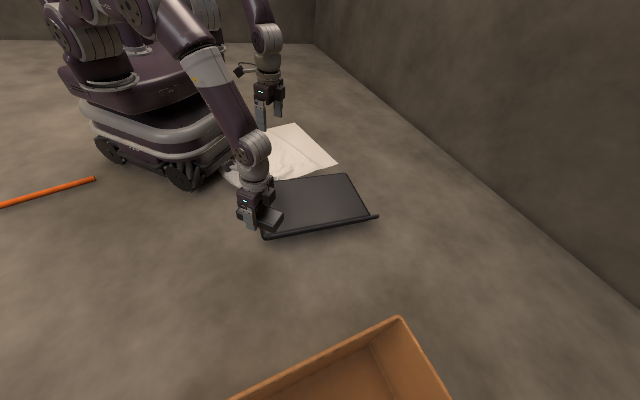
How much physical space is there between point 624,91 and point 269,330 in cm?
121.8

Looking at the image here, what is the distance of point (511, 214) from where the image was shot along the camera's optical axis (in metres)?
1.002

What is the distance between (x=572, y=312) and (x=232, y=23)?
271.8 centimetres

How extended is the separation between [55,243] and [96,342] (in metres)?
0.356

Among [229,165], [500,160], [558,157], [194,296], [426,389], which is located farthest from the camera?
[500,160]

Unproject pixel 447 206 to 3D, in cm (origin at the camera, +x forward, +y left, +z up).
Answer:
(98.9, -53.6, -2.7)

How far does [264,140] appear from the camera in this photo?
1.569 feet

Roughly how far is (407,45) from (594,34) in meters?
0.808

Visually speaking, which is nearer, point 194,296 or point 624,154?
point 194,296

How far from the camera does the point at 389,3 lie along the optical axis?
139.7 centimetres

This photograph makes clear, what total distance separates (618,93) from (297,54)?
202.3cm

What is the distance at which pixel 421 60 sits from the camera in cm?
128.7

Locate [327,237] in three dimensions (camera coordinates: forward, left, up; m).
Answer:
(0.811, -0.026, -0.129)

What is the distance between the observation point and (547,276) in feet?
2.658

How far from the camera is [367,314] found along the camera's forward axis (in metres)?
0.653

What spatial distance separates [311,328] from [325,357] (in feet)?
0.717

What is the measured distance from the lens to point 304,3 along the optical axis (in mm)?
2110

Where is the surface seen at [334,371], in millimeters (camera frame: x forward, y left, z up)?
(550, -34, -400)

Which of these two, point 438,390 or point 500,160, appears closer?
point 438,390

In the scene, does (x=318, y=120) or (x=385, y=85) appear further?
(x=385, y=85)

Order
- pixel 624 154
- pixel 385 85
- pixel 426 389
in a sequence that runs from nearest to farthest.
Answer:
pixel 426 389 < pixel 624 154 < pixel 385 85

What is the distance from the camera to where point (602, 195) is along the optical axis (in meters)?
0.781

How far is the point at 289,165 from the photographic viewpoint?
3.389 ft
